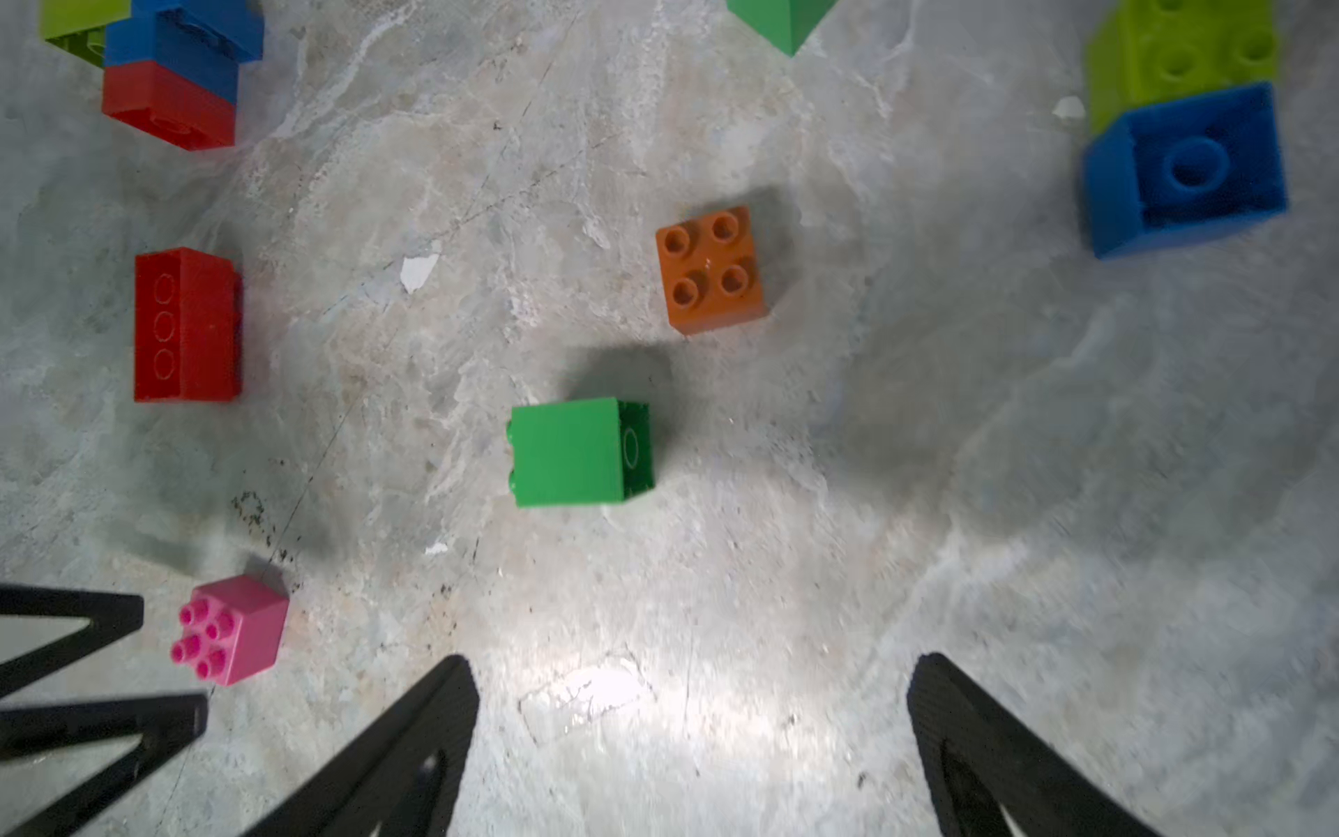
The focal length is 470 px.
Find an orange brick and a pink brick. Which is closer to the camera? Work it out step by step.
Orange brick: pixel (708, 259), depth ≈ 15.7 cm
Pink brick: pixel (234, 612), depth ≈ 20.0 cm
Depths: 15.7 < 20.0
Answer: orange brick
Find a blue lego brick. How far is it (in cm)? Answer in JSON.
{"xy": [1183, 167], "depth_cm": 12.8}
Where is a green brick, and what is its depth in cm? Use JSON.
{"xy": [579, 443], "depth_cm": 15.3}
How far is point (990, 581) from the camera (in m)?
0.15
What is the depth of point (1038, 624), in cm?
14.9
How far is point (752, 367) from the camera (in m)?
0.17
